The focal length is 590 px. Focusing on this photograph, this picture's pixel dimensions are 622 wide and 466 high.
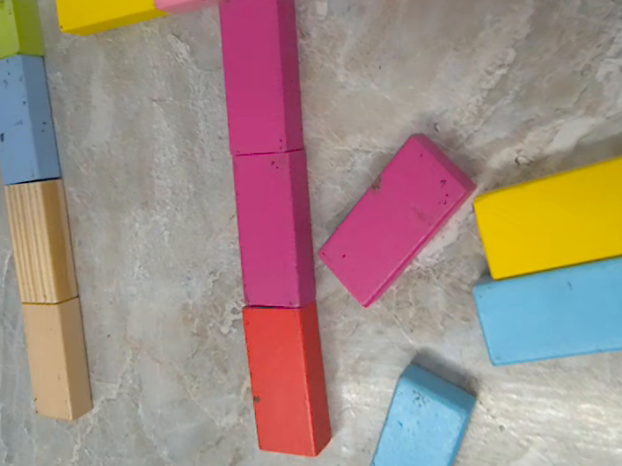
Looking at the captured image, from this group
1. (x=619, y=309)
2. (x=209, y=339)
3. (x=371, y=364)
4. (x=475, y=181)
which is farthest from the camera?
(x=209, y=339)

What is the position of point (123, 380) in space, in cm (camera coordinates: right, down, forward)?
(-9.8, 7.1, 32.3)

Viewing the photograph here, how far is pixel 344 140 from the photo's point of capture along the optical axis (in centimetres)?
24.2

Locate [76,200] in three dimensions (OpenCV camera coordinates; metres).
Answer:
(-0.122, -0.017, 0.319)

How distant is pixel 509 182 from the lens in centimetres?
21.3

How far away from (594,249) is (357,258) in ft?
0.280

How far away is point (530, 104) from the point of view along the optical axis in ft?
0.672

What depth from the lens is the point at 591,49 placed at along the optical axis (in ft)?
0.632

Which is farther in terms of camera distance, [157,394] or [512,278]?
[157,394]

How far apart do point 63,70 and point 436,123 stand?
20.0cm

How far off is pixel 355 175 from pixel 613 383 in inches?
4.72

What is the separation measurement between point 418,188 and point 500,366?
7.2 centimetres

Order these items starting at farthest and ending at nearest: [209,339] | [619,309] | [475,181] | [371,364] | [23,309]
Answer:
[23,309], [209,339], [371,364], [475,181], [619,309]

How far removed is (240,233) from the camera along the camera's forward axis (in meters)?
0.255

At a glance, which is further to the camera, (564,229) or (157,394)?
(157,394)

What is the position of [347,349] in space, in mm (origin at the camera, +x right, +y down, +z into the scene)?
(16, 46, 256)

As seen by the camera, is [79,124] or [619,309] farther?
[79,124]

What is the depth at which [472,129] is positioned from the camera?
0.216m

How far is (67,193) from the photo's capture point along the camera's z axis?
32.2 centimetres

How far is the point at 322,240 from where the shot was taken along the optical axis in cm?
25.3

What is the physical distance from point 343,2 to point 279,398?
0.513ft

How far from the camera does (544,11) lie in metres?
0.198

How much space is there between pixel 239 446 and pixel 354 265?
0.114m
